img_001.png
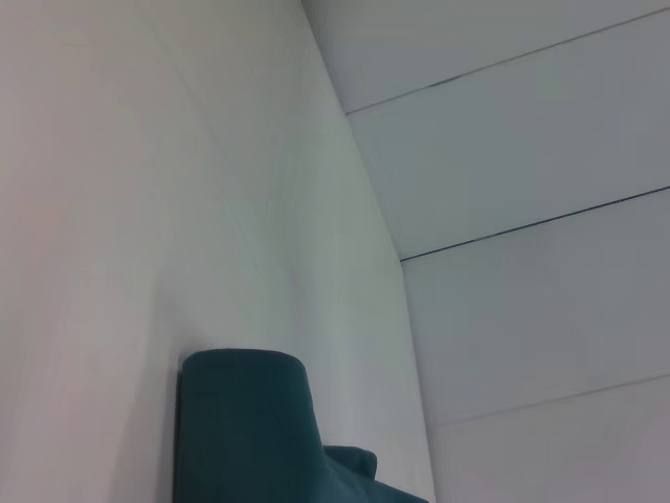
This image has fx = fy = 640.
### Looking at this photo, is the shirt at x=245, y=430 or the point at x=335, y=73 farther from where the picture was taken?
point at x=335, y=73

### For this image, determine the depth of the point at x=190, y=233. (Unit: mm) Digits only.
356

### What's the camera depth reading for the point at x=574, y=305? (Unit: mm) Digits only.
1113

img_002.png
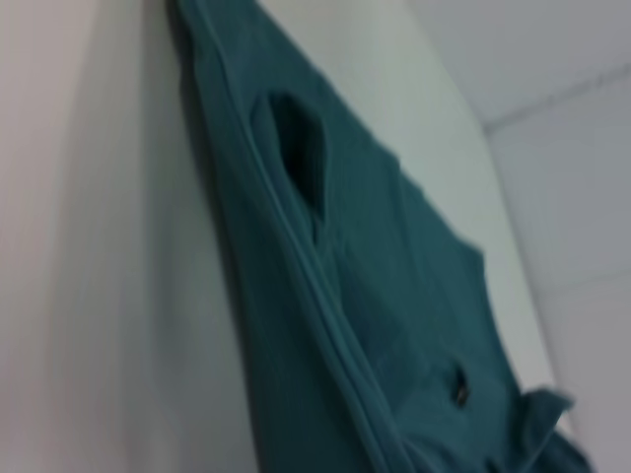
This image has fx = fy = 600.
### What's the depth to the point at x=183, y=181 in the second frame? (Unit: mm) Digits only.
272

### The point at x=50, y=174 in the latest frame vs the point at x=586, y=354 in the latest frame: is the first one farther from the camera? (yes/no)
no

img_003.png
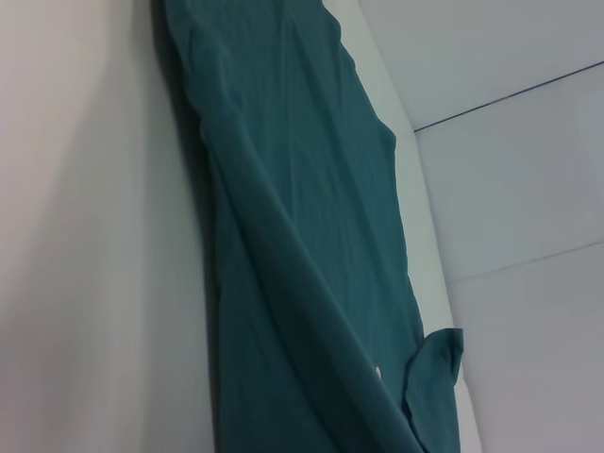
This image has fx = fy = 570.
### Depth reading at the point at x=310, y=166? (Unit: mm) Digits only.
466

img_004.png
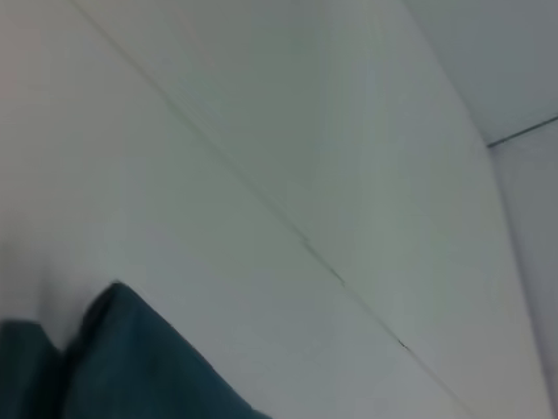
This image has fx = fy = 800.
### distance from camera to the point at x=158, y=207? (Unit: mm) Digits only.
357

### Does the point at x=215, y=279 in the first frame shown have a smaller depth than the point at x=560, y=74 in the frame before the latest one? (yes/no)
yes

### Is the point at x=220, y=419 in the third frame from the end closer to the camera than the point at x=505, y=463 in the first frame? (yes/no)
yes

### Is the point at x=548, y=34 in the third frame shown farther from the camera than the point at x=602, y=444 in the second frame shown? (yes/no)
yes

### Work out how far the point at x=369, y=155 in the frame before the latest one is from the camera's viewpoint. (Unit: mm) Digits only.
704

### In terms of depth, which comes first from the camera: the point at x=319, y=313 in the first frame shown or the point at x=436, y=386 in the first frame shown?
point at x=319, y=313 in the first frame shown

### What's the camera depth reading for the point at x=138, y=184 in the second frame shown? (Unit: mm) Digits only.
245

